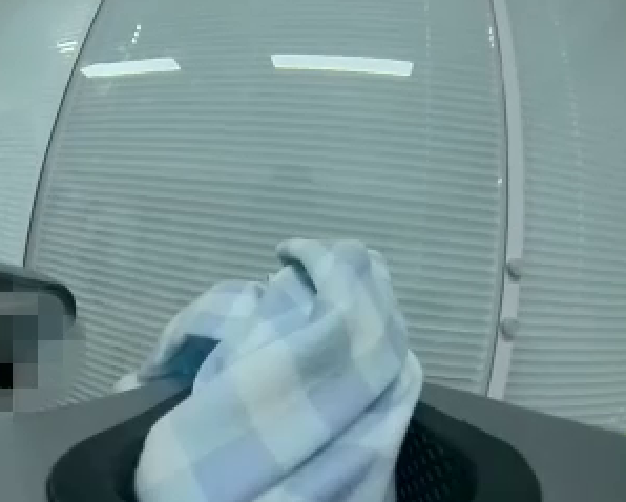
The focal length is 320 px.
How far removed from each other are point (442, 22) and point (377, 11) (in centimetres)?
14.6

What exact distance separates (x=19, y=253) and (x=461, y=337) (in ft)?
3.338

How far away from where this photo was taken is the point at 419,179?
56.1cm

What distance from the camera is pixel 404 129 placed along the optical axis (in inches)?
22.32

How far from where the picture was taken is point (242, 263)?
583mm

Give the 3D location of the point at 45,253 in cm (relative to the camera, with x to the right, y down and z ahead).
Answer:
(-64.5, 2.1, 62.5)

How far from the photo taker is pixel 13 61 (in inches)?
26.69

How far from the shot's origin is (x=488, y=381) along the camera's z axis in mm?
524

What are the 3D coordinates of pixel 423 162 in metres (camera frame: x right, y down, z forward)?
(0.207, -0.161, 0.561)

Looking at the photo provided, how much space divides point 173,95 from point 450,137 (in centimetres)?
59.1

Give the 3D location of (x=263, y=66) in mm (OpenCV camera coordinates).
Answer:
(-102, -390, 597)

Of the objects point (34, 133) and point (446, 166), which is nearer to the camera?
point (446, 166)

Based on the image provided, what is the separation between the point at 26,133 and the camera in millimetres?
649

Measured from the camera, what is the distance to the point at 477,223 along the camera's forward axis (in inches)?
21.48

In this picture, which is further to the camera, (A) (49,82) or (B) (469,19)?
(A) (49,82)

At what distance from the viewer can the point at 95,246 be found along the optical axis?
61.1 centimetres

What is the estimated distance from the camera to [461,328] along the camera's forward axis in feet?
1.779

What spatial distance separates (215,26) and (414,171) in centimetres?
56.5

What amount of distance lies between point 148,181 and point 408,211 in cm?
52.8

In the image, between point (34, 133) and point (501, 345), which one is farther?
point (34, 133)

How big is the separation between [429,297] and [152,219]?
1.830ft
